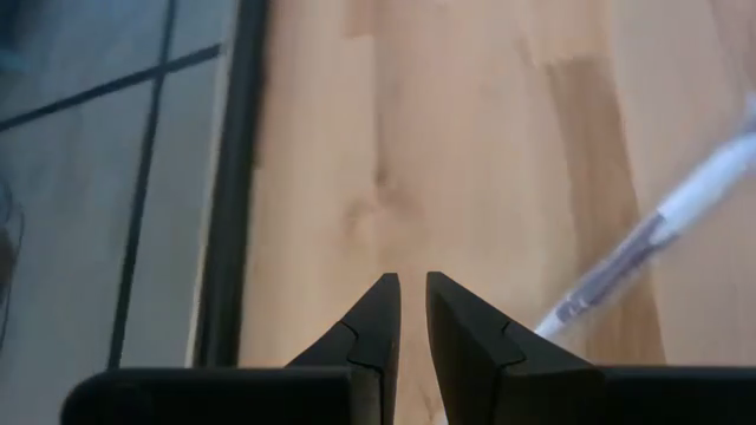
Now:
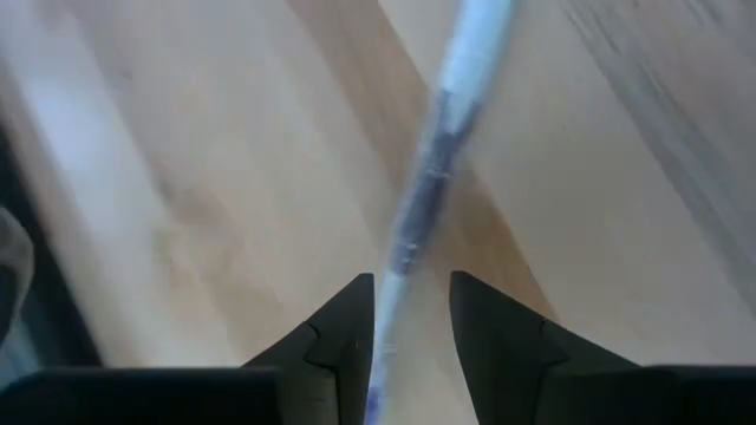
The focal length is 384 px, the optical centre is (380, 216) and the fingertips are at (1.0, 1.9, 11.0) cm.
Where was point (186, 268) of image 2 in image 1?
[366, 238]
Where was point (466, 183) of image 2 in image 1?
[641, 281]
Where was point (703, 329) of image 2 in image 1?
out of view
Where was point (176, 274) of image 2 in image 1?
[354, 240]
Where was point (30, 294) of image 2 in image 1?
[213, 207]
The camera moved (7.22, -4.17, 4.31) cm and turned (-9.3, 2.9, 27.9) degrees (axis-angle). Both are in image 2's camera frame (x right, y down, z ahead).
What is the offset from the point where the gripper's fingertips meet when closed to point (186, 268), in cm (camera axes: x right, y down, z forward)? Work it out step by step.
Match in image 1: (366, 238)
Lens distortion: small
With the camera's turn undone = (366, 238) rotated by (9.3, -2.9, -27.9) degrees = (344, 187)
Disparity in x = 344 - 186 = 158 px
Pixels from centre = 344 - 380 = -36 px
Depth = (focal length * move right - pixels from centre * move ahead) / disparity = (384 * 7.22 - (-36) * 4.31) / 158 = (2772.48 - (-155.16)) / 158 = 2927.64 / 158 = 18.5 cm
Right of the camera = (x - centre x) * depth / focal length = (186 - 380) * 18.5 / 384 = -9.3 cm
Down from the camera = (y - centre y) * depth / focal length = (268 - 216) * 18.5 / 384 = 2.5 cm
Offset = (right, down, depth) - fingertips = (-9.3, 2.5, 18.5) - (1.0, 1.9, 11.0) = (-10.3, 0.6, 7.5) cm
Between the fingers? no
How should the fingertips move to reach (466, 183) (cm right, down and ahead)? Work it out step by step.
Match in image 1: (641, 281)
Lens distortion: small
With the camera's turn undone = (641, 281) rotated by (9.3, -2.9, -27.9) degrees = (602, 98)
Disparity in x = 602 - 466 = 136 px
Pixels from centre = 602 - 380 = 222 px
Depth = (focal length * move right - pixels from centre * move ahead) / disparity = (384 * 7.22 - 222 * 4.31) / 136 = (2772.48 - 956.82) / 136 = 1815.66 / 136 = 13.4 cm
Right of the camera = (x - centre x) * depth / focal length = (466 - 380) * 13.4 / 384 = 3.0 cm
Down from the camera = (y - centre y) * depth / focal length = (183 - 216) * 13.4 / 384 = -1.2 cm
Offset = (right, down, depth) - fingertips = (3.0, -1.2, 13.4) - (1.0, 1.9, 11.0) = (2.0, -3.1, 2.4) cm
Between the fingers? no
